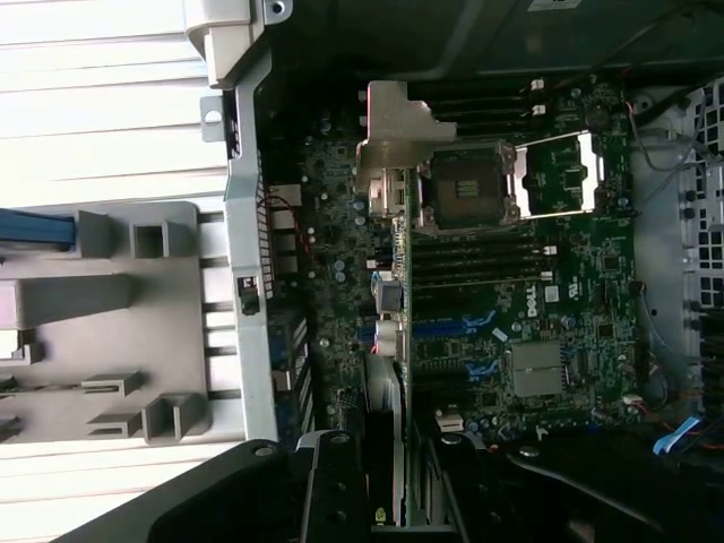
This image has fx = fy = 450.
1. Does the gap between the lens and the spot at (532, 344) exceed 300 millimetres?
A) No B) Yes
B)
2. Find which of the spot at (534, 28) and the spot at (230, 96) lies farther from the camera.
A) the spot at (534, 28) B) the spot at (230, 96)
A)
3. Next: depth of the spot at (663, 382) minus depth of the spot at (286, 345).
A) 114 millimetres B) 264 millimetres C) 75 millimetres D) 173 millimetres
A)
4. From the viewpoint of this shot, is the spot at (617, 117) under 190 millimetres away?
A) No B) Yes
A)
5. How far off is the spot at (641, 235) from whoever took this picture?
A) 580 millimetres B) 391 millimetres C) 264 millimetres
B)
